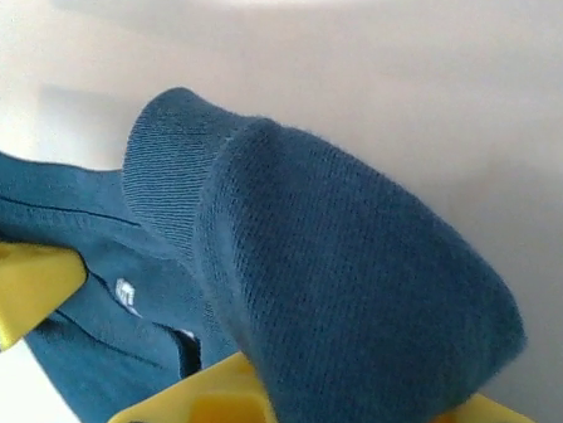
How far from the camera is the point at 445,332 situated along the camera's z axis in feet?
0.206

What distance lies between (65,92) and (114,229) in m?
0.236

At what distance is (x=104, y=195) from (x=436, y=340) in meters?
0.140

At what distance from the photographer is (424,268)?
0.216ft

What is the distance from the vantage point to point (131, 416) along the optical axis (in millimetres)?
68

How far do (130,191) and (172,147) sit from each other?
0.042 ft

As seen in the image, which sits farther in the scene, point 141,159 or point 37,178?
point 37,178

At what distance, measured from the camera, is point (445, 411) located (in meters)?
0.065

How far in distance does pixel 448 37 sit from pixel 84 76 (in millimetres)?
270

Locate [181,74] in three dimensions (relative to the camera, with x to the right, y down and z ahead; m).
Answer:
(-0.054, -0.075, 0.272)

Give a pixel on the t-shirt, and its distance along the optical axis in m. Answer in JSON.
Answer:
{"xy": [343, 270], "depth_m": 0.065}

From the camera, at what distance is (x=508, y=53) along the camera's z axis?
0.501 ft

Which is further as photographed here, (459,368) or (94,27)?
(94,27)

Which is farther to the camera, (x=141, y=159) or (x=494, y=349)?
(x=141, y=159)

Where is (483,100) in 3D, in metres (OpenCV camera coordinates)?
(0.067, -0.037, 0.158)

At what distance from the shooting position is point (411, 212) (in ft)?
0.231

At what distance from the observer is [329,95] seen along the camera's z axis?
0.665 ft

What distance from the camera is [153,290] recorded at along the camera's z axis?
7.14 inches
